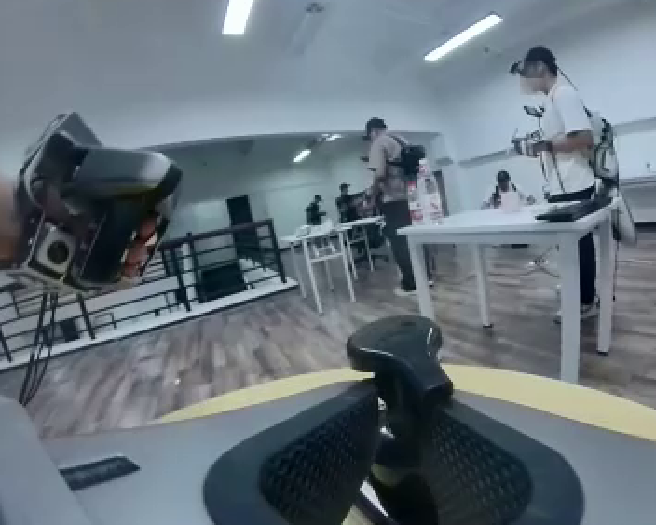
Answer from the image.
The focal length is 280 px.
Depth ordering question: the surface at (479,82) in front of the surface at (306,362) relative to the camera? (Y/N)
N.
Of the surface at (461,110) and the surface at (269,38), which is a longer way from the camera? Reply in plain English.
I'd go with the surface at (461,110).
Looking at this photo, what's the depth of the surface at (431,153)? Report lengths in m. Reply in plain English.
Maybe 6.17 meters.
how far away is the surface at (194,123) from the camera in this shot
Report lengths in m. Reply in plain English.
About 4.07 meters.
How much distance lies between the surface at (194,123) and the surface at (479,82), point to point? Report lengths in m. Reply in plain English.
The distance is about 5.38 meters.
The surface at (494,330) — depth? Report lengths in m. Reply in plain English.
Somewhere near 1.84 meters.
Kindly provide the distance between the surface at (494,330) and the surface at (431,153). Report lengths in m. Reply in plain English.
It's about 5.50 meters.
